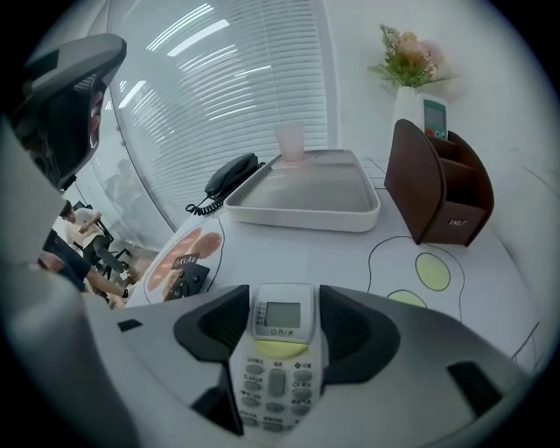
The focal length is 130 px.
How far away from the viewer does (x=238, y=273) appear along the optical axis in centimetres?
13.5

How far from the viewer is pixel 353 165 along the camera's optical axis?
0.27 metres

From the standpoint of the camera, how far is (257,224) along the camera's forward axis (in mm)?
189

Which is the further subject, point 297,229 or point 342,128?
point 342,128

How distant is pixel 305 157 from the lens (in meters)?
0.35

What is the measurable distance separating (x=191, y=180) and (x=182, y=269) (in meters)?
0.59

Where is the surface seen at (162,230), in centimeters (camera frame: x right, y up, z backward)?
(-102.2, -8.1, -89.7)

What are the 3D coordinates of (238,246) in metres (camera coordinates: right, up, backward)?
(-0.057, -0.033, -0.165)

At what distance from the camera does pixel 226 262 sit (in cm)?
14.8

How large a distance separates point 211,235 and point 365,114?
1.613ft

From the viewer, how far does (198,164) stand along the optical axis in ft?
1.68

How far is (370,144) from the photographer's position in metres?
0.33

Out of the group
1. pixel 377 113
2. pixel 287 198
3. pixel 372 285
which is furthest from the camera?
pixel 377 113

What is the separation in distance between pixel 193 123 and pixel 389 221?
2.221 ft

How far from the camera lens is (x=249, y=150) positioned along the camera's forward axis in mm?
452

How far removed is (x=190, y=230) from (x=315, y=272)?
22.6cm

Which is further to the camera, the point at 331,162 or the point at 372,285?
the point at 331,162

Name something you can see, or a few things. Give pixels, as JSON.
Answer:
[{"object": "white air-conditioner remote", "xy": [277, 373]}]
